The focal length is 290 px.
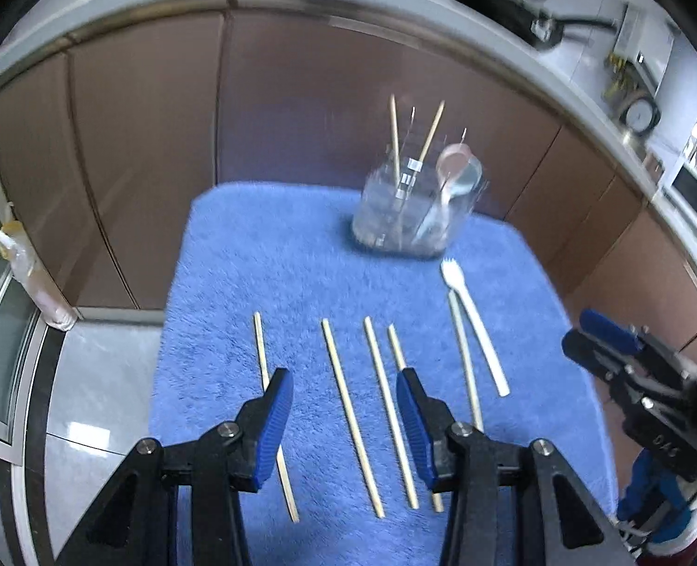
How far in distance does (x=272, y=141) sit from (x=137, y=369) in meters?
0.651

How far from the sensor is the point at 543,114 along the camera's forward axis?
1.131ft

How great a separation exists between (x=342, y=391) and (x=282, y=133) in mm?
337

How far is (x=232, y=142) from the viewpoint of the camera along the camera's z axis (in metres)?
0.350

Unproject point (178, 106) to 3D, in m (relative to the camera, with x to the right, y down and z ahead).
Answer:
(-0.228, -0.243, 0.282)

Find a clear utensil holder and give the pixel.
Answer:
(408, 218)

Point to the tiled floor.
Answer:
(98,390)

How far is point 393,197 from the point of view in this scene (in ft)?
1.000

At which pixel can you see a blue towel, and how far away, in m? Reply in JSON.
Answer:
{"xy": [280, 265], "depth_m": 0.314}

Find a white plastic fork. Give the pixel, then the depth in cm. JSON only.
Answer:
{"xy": [479, 327], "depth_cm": 31.9}

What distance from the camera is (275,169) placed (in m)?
0.401

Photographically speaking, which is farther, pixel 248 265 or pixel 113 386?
pixel 113 386

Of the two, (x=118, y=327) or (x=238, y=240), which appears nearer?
(x=238, y=240)

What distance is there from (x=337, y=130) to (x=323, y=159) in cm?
5.1

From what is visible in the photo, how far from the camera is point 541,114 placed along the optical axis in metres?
0.345

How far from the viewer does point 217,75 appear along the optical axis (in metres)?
0.265

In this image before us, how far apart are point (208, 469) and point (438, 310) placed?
308 mm

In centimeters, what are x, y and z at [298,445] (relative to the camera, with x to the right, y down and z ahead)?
(-4.0, 12.8, 19.9)

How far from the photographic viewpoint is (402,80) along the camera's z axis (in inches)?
12.26

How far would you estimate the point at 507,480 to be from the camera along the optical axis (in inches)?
2.38

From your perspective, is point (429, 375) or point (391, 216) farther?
point (391, 216)
